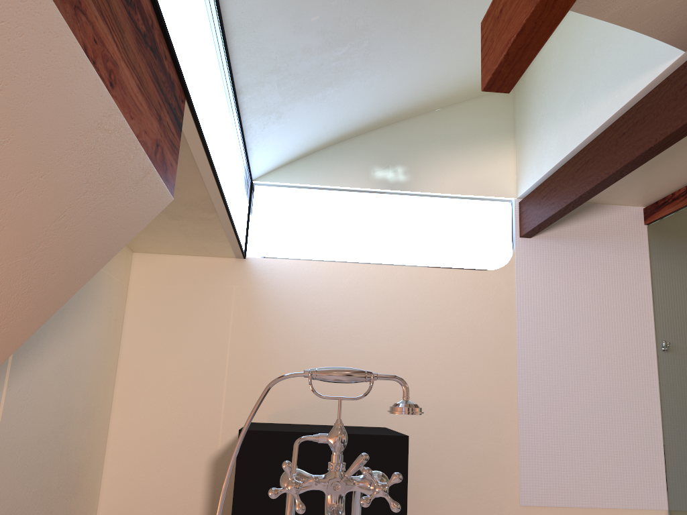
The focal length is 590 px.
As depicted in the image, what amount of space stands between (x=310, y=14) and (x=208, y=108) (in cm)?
73

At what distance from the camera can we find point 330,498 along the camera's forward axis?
1.14 metres

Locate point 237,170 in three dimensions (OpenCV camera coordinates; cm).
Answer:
(-69, -72, 388)

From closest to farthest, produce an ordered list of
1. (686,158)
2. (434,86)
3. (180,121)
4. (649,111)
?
(180,121) → (649,111) → (686,158) → (434,86)

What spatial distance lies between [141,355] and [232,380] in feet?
2.14

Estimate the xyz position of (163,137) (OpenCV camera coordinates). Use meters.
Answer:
(-0.52, -0.42, 1.72)

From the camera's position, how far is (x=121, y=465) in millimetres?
3993

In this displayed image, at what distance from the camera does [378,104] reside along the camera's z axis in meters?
4.26

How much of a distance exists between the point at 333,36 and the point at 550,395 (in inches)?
113

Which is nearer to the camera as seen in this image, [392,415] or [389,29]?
[389,29]

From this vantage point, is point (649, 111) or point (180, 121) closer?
point (180, 121)

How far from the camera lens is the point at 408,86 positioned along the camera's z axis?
4.17 m

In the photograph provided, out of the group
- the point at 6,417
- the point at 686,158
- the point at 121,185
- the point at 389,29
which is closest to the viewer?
the point at 121,185

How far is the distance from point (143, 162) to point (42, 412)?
1.93 m

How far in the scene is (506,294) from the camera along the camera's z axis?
4.45 metres

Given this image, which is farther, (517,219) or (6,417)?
(517,219)

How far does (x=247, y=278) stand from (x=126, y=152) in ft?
9.43

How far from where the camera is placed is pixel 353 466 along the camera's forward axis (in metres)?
1.13

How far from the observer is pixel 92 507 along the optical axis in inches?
151

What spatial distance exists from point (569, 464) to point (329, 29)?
10.9 feet

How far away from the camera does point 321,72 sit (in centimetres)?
347

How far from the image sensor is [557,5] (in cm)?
166

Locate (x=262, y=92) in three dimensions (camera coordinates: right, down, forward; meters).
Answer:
(-0.46, -1.06, 3.36)
